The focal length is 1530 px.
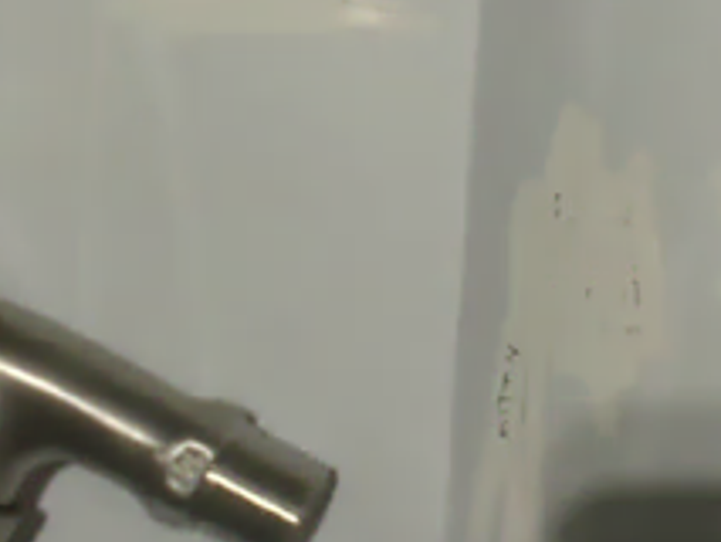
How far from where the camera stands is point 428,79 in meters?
0.265

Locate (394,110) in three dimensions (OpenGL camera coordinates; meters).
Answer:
(0.006, 0.028, -0.266)

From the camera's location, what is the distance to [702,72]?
0.260 meters

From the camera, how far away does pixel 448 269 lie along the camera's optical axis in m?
0.264

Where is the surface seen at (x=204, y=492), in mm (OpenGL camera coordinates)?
(-25, -36, -250)

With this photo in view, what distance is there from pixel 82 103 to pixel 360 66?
0.158 ft

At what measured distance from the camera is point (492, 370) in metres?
0.263

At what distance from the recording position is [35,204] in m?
0.273

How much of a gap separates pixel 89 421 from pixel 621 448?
0.293 ft

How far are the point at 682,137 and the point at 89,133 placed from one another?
102 millimetres

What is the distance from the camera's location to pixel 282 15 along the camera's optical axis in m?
0.268

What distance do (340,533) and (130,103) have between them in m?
0.082

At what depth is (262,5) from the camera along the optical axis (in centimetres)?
26.9

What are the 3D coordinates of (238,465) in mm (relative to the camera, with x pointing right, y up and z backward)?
(-20, -32, -251)

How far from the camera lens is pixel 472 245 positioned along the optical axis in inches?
10.38

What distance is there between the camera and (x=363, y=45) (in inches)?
10.49

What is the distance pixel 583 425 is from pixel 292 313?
0.054m

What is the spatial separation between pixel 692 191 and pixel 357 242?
58 mm
